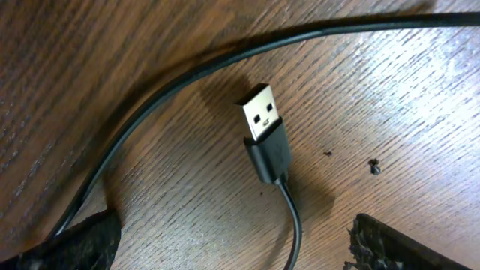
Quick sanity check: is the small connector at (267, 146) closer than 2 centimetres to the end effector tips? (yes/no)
No
